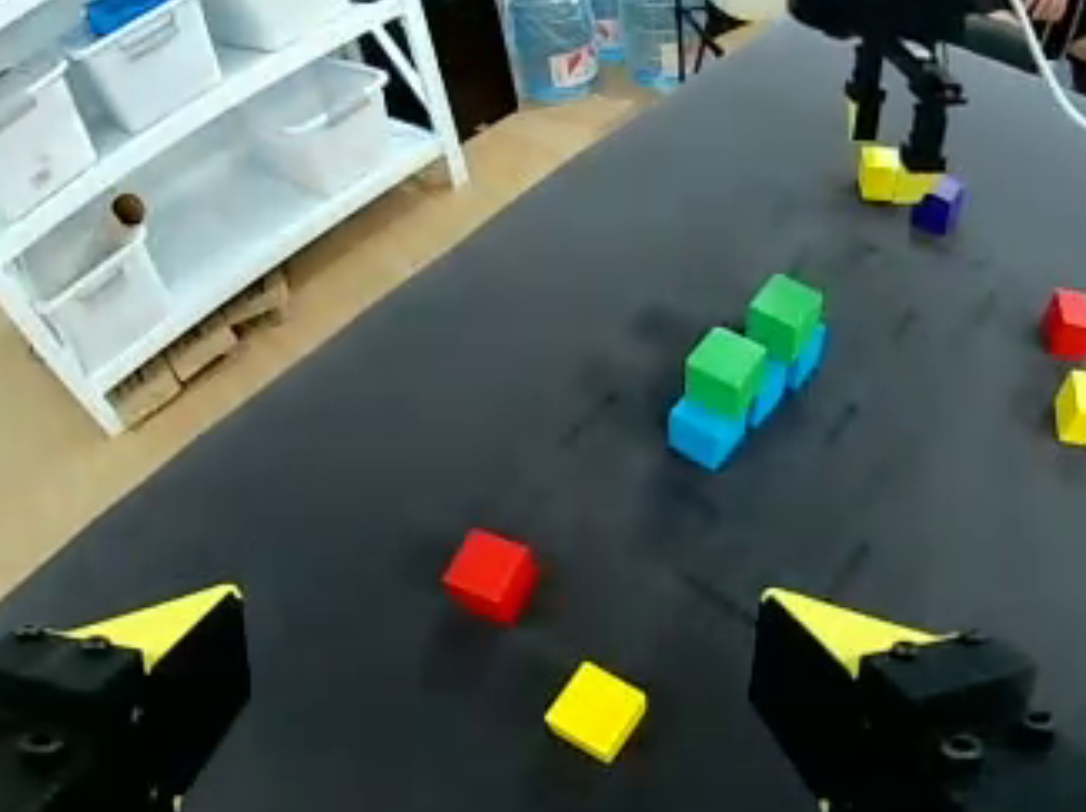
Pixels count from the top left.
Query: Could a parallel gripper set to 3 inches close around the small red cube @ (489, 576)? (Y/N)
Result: Y.
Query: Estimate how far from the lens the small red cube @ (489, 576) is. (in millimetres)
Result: Maybe 304 millimetres.
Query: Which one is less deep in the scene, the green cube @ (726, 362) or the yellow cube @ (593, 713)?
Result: Going with the yellow cube.
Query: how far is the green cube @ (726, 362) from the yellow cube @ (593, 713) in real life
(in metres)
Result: roughly 0.172 metres
